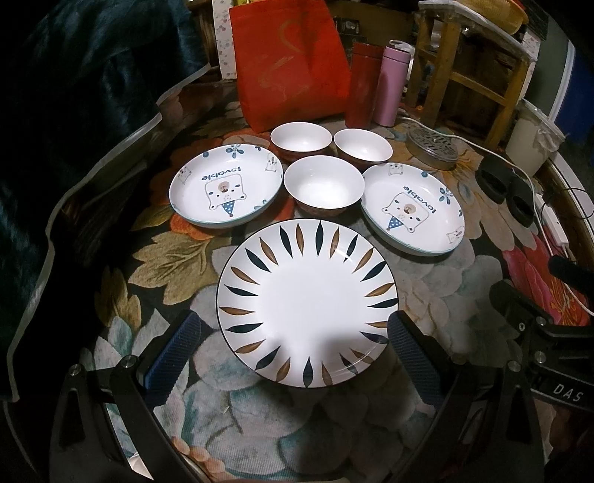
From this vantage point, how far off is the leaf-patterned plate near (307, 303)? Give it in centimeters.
26.4 centimeters
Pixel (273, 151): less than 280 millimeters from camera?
no
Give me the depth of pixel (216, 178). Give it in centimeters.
37.3 centimeters
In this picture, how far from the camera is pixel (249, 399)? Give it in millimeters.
201 millimeters
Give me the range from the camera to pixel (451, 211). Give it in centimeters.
32.1 centimeters
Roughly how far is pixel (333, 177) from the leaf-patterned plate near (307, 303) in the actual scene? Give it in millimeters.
197 millimeters
